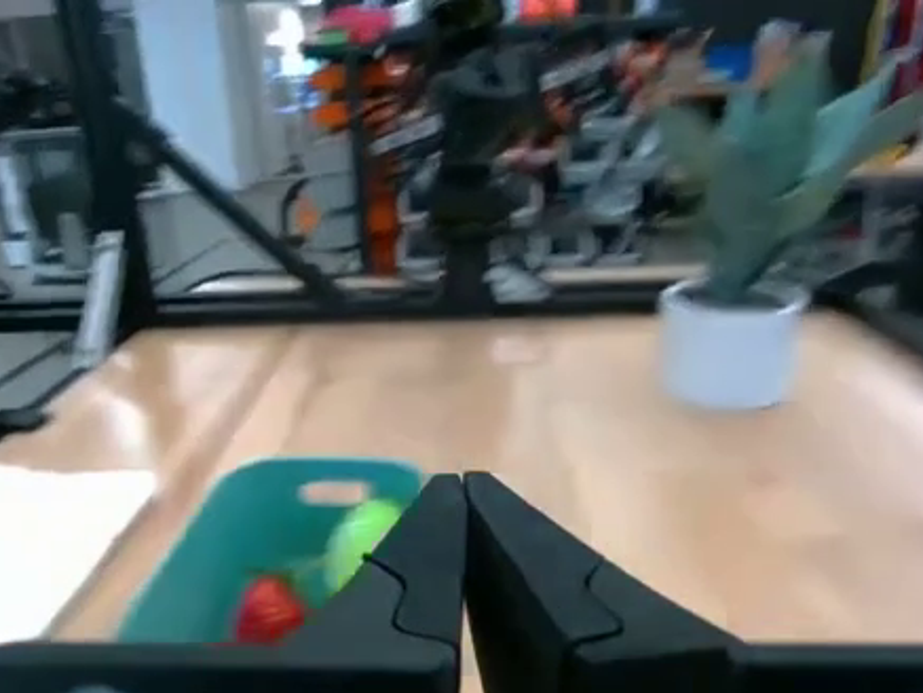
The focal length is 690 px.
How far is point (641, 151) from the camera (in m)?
2.145
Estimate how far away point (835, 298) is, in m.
0.691
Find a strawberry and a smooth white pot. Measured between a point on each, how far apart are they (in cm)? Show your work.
Strawberry: at (269, 603), depth ≈ 30.1 cm
Smooth white pot: at (729, 347), depth ≈ 49.1 cm
Difference in the image plane ≈ 32.2 cm
Depth difference = 49.1 − 30.1 = 19.0 cm
Distance = √(difference in the image plane² + depth difference²) = √(32.2² + 19.0²) = 37.4 cm
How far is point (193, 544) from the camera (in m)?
0.309
